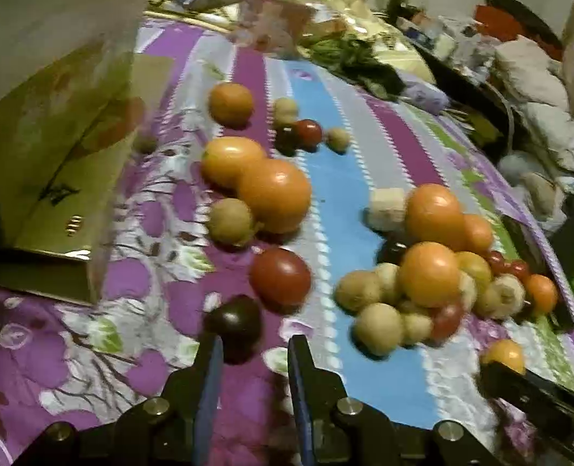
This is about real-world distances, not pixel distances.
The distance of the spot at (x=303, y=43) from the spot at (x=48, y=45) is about 58.6 cm.
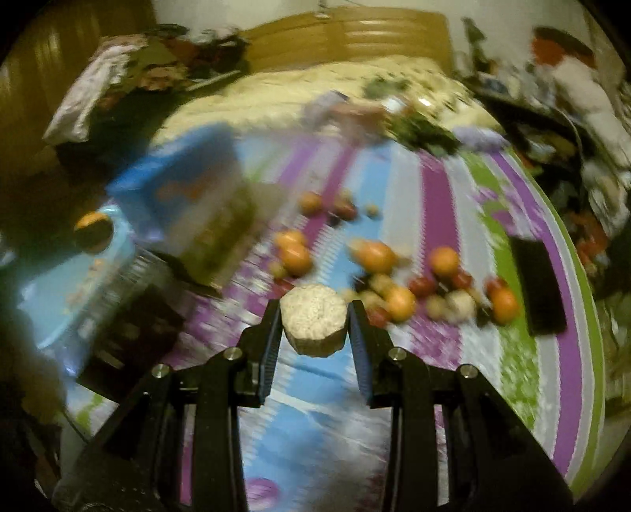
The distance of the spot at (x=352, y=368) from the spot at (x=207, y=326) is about 19.0 cm.
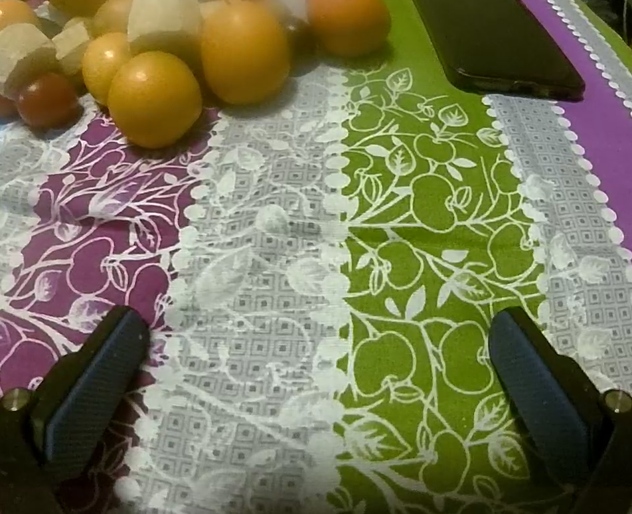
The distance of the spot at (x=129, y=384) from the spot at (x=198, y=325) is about 2.5 cm.
